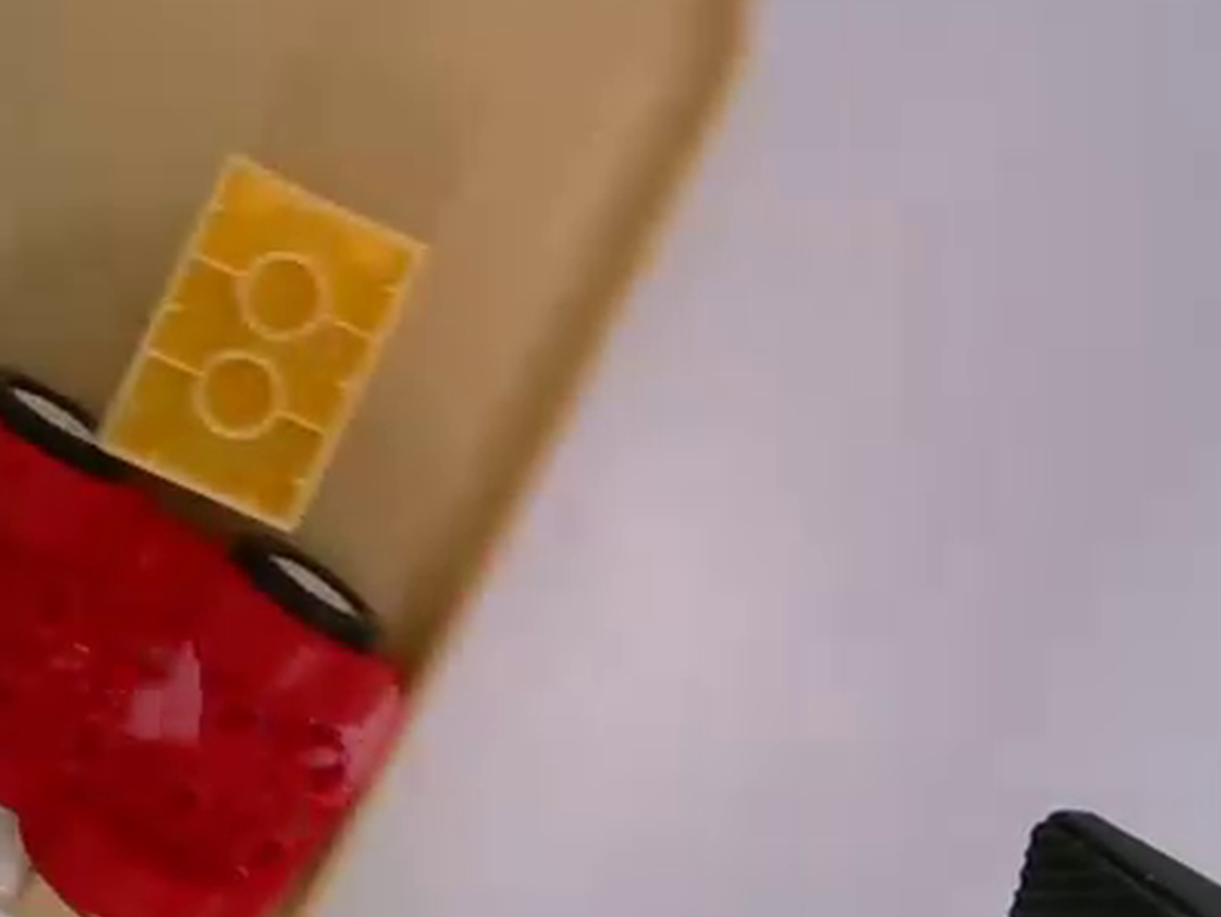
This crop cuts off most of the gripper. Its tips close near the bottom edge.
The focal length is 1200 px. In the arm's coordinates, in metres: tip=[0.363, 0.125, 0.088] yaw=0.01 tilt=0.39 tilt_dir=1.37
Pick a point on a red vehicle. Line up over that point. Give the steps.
Red vehicle: pixel (56, 660)
Where the gripper would land: (383, 603)
Gap right in the picture ~ -0.050 m
Gap up in the picture ~ -0.002 m
Picture right, in the arm's axes = (cos(yaw), sin(yaw)) = (cos(0.01), sin(0.01)) = (1.000, 0.010)
Picture up, in the arm's axes = (-sin(yaw), cos(yaw)) = (-0.010, 1.000)
Move = gap right * picture right + gap up * picture up = -0.050 * (1.000, 0.010) + (-0.002) * (-0.010, 1.000) = (-0.050, -0.003) m
Goal = tip + move = (0.363, 0.125) + (-0.050, -0.003) = (0.313, 0.122) m
Length of the move = sqrt((-0.050)**2 + (-0.003)**2) = 0.050 m
Lined up before the move (within 0.02 m)? 0.050 >= 0.02, so no
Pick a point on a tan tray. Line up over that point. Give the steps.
Tan tray: pixel (535, 13)
Where the gripper would land: (383, 603)
Gap right in the picture ~ 0.026 m
Gap up in the picture ~ 0.099 m
Picture right, in the arm's axes = (cos(yaw), sin(yaw)) = (cos(0.01), sin(0.01)) = (1.000, 0.010)
Picture up, in the arm's axes = (-sin(yaw), cos(yaw)) = (-0.010, 1.000)
Move = gap right * picture right + gap up * picture up = 0.026 * (1.000, 0.010) + 0.099 * (-0.010, 1.000) = (0.025, 0.099) m
Goal = tip + move = (0.363, 0.125) + (0.025, 0.099) = (0.388, 0.224) m
Length of the move = sqrt(0.025**2 + 0.099**2) = 0.102 m
Lined up before the move (within 0.02 m)? 0.102 >= 0.02, so no
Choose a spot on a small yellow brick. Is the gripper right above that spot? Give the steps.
Small yellow brick: pixel (262, 345)
Where the gripper would land: (383, 603)
Gap right in the picture ~ -0.019 m
Gap up in the picture ~ 0.044 m
Picture right, in the arm's axes = (cos(yaw), sin(yaw)) = (cos(0.01), sin(0.01)) = (1.000, 0.010)
Picture up, in the arm's axes = (-sin(yaw), cos(yaw)) = (-0.010, 1.000)
Move = gap right * picture right + gap up * picture up = -0.019 * (1.000, 0.010) + 0.044 * (-0.010, 1.000) = (-0.019, 0.044) m
Goal = tip + move = (0.363, 0.125) + (-0.019, 0.044) = (0.344, 0.169) m
Length of the move = sqrt((-0.019)**2 + 0.044**2) = 0.048 m
Lined up (within 0.02 m)? 0.048 >= 0.02, so no
